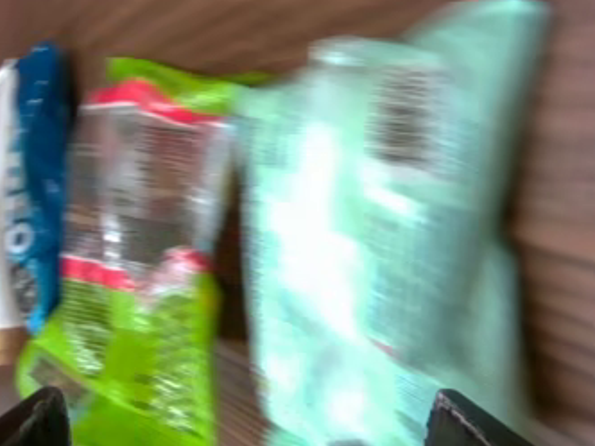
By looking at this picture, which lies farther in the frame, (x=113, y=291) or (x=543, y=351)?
(x=113, y=291)

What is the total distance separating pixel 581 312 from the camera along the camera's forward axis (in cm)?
14.2

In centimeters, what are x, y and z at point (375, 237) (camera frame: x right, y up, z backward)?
(1.8, -0.3, -14.1)

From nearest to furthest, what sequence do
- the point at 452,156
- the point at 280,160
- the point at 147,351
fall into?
the point at 452,156
the point at 280,160
the point at 147,351

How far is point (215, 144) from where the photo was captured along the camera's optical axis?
19.3cm

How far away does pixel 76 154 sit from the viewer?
0.256 m

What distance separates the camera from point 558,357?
14.7 centimetres

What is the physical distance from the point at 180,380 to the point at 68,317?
0.267 ft

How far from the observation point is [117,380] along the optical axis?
233mm

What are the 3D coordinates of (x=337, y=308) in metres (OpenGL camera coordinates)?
(0.010, -0.022, -0.149)

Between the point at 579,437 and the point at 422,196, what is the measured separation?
7.0 cm

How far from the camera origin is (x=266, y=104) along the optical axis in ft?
0.538

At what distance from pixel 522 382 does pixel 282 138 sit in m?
0.088

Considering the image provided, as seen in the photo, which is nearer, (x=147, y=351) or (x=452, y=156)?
(x=452, y=156)

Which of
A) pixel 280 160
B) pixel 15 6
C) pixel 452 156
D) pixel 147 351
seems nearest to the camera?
pixel 452 156

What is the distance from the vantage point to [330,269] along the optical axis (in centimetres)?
14.9

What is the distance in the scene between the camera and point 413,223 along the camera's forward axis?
0.137 metres

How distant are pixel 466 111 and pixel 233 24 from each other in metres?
0.116

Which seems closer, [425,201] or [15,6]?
[425,201]

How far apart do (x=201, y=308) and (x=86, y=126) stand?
105 mm

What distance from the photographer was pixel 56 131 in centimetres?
31.7

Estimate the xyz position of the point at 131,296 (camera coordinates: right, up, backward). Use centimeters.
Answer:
(-6.6, -2.9, -22.8)

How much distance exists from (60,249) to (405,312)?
0.240 metres
